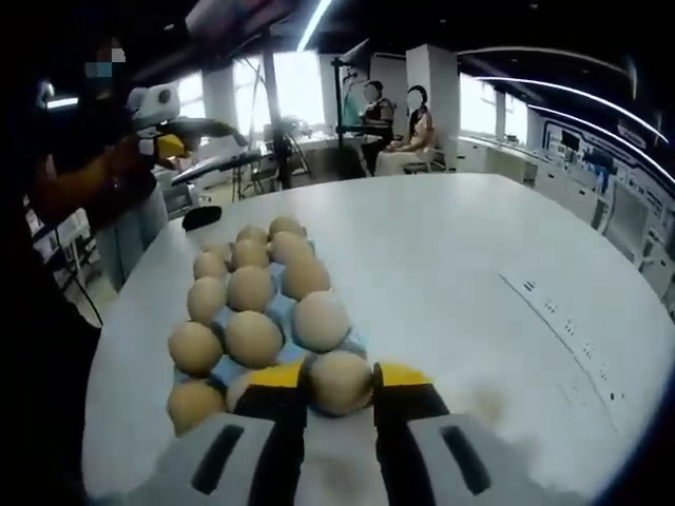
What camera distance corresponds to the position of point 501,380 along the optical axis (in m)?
0.128

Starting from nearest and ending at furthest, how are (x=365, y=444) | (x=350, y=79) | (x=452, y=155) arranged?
(x=365, y=444) < (x=350, y=79) < (x=452, y=155)

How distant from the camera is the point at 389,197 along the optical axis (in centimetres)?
45.3

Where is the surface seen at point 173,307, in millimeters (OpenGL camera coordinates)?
(-213, -60, -220)

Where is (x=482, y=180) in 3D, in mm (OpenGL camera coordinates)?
(473, 264, -596)

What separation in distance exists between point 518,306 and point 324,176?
2.220 m

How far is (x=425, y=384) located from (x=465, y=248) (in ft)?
0.855

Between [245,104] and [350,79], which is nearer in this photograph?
[350,79]

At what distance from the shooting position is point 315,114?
3.568 m

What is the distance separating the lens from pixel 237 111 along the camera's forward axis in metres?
3.158

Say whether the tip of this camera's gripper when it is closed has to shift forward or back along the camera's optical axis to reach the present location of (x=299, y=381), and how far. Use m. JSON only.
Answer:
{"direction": "back", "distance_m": 0.040}

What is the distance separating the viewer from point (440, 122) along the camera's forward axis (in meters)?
3.173

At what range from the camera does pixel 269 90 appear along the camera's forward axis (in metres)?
0.520

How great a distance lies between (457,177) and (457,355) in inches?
24.78

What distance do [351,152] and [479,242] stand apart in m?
1.959

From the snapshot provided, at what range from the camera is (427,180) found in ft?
1.862

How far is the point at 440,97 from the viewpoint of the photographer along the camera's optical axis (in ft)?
9.418

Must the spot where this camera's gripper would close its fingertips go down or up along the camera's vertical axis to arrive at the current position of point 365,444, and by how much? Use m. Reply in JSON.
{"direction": "down", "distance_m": 0.044}

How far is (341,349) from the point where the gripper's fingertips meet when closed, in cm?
1.7

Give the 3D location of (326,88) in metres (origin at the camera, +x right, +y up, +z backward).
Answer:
(-0.273, 3.309, -3.322)

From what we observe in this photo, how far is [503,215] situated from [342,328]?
44.0 cm

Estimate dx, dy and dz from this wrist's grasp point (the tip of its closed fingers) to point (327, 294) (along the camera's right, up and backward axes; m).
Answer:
(-0.021, 0.031, -0.029)

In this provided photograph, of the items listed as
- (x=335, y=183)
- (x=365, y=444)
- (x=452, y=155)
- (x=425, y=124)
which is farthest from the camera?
(x=452, y=155)

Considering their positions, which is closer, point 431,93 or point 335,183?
point 335,183

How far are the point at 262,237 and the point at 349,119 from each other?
5.275 feet

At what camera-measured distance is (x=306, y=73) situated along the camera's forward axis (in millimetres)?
3045

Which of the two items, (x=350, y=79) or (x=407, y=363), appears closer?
(x=407, y=363)
